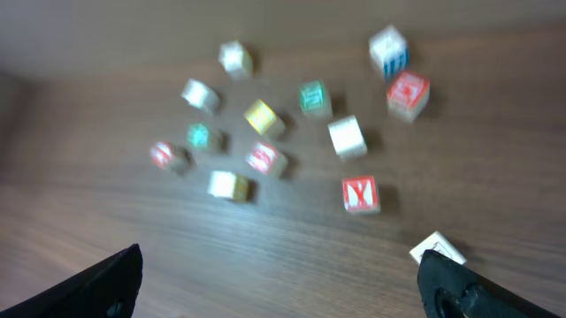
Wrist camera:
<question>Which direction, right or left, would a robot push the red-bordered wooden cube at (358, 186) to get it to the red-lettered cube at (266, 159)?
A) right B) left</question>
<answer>B</answer>
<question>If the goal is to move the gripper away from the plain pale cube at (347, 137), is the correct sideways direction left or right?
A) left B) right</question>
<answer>A</answer>
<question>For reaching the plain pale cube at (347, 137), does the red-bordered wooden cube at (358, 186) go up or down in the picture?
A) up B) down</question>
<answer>A</answer>
